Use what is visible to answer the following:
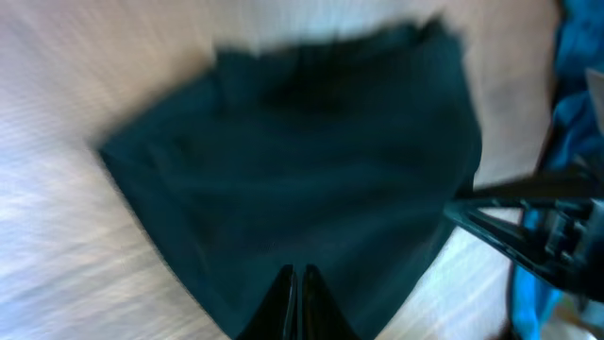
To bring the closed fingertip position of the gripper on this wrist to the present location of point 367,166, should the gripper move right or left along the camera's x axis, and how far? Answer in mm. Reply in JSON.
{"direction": "right", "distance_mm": 45}

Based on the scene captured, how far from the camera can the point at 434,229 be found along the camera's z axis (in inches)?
9.91

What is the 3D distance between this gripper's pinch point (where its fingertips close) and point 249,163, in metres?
0.084

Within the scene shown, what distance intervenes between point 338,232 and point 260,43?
127mm

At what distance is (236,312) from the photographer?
0.602 feet

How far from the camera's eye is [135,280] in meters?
0.152

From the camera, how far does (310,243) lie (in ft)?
0.651

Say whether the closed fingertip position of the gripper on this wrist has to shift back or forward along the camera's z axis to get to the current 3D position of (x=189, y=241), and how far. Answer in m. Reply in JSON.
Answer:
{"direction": "forward", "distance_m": 0.066}

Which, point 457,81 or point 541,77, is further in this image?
point 541,77

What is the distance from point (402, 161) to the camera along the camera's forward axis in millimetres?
223

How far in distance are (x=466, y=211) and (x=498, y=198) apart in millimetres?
21

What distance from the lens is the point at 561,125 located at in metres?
0.368

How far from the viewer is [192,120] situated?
0.489 feet

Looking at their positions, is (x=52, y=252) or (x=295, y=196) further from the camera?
(x=295, y=196)

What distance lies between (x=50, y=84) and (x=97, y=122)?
0.021 metres

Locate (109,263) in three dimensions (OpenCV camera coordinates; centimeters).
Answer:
(-9.2, 4.4, 14.5)

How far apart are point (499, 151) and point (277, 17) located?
270mm

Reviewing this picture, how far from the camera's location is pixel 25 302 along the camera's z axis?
13.1 cm

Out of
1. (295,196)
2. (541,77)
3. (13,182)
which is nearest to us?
(13,182)

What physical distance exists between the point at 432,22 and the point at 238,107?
165 mm

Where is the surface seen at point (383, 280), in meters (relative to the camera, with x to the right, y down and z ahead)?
(0.063, 0.085, 0.238)

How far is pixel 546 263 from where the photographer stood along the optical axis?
0.177 metres

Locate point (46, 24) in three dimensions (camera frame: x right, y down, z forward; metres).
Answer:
(-0.099, -0.057, 0.117)

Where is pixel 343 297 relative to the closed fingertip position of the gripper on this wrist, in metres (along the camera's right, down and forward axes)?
(0.030, 0.059, 0.127)

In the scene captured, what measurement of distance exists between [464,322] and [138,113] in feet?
1.278

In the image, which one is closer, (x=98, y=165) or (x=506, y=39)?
(x=98, y=165)

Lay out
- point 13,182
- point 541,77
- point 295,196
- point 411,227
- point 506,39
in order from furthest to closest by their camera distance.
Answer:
1. point 541,77
2. point 506,39
3. point 411,227
4. point 295,196
5. point 13,182
